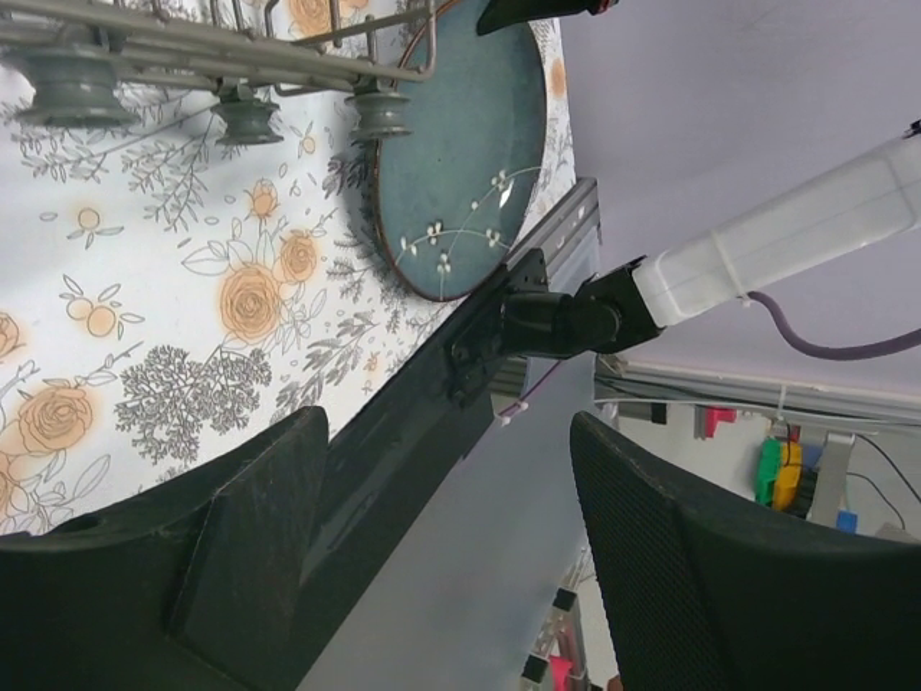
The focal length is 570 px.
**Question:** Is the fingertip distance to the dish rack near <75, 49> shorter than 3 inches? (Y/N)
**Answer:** N

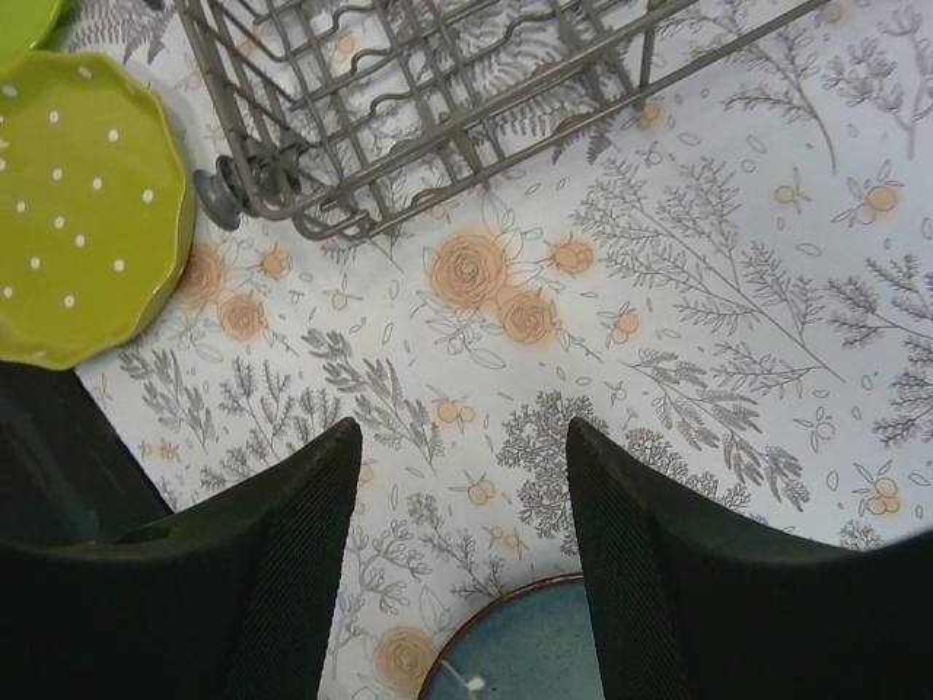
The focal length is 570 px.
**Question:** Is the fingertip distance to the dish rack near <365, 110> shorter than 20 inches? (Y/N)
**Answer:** Y

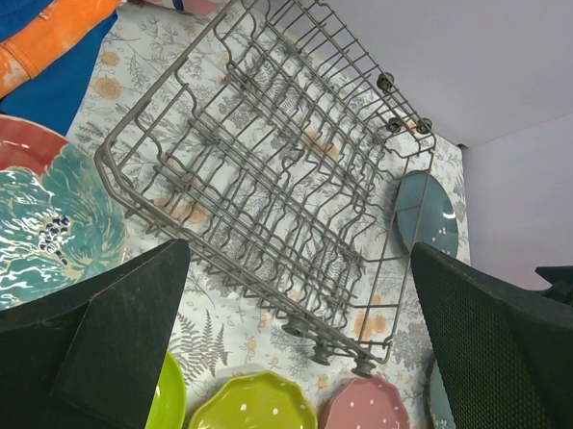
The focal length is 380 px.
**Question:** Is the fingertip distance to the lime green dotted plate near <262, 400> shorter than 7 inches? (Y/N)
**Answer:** N

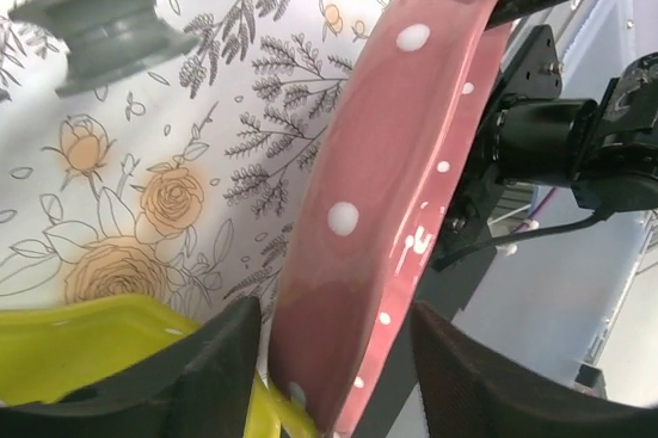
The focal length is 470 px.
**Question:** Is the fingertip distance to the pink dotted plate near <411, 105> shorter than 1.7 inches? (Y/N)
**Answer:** N

